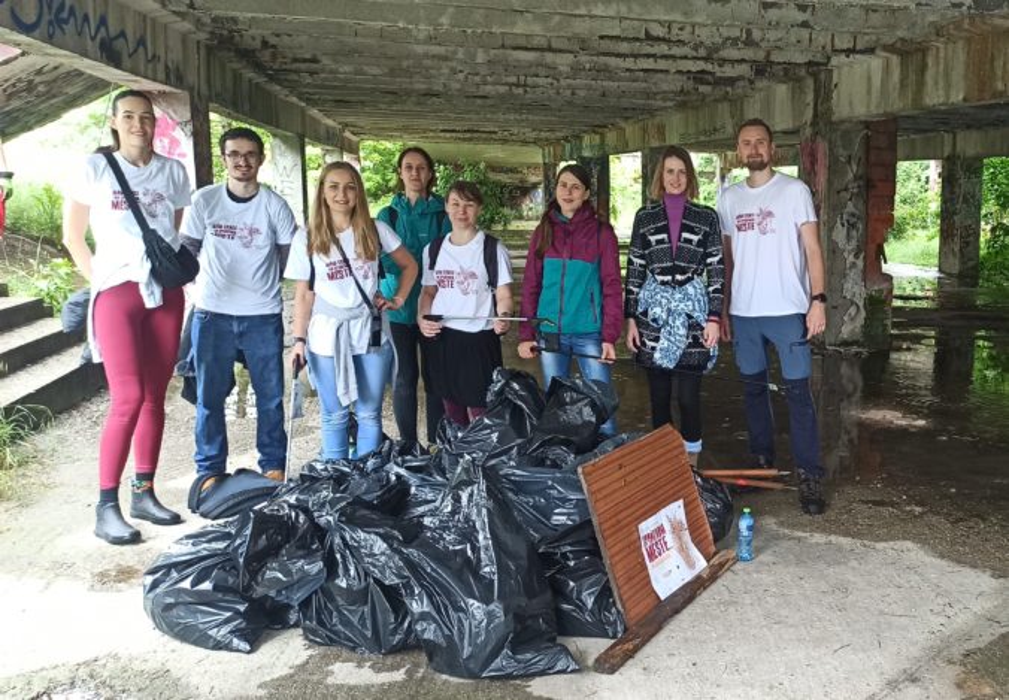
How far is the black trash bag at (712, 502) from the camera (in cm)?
397.7
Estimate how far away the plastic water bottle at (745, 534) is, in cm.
380.3
